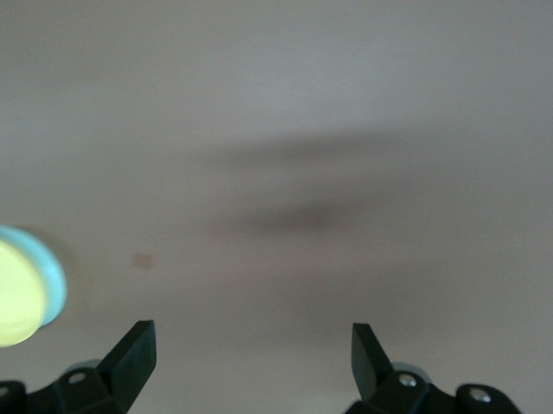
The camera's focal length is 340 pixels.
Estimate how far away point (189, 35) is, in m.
0.409
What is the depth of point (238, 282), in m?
0.495
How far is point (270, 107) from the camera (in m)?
0.424
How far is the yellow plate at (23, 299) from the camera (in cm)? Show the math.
Physical span ≈ 13.1 cm
Edges: (23, 254), (23, 340)
Span in the image = 340 − 254 = 86 px
Depth = focal length × physical span / span in the image = 340 × 13.1 / 86 = 51.8 cm
